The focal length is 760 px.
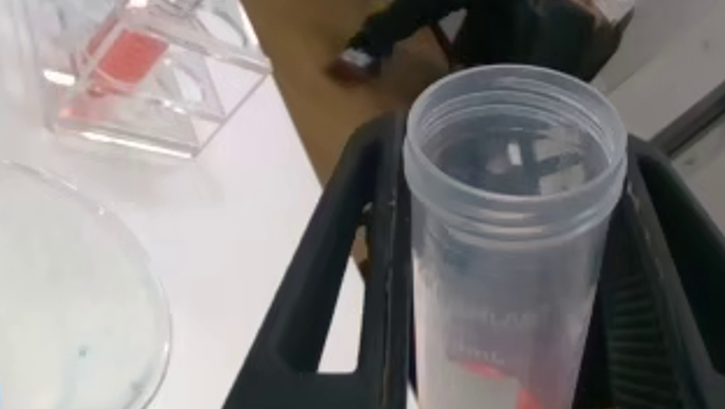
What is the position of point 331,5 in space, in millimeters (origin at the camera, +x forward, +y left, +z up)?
(2723, 105, 716)

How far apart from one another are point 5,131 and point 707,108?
1724 millimetres

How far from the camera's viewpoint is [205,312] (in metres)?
0.353

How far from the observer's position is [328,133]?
2.108 m

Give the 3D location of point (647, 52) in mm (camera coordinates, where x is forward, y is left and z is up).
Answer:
(3170, -1249, 666)

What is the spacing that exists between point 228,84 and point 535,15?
0.541m

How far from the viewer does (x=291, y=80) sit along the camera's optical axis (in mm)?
2179

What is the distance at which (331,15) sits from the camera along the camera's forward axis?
2.675 metres

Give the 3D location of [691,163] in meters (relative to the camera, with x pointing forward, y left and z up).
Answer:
(1.880, -0.857, 0.105)

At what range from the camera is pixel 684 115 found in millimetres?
1768

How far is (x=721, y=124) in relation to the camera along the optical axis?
5.798ft

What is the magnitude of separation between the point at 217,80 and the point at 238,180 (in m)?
0.078

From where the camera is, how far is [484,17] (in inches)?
94.61

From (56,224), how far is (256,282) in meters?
0.189

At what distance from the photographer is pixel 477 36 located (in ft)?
8.398

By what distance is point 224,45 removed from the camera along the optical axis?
0.364m

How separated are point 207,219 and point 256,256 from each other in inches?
1.23
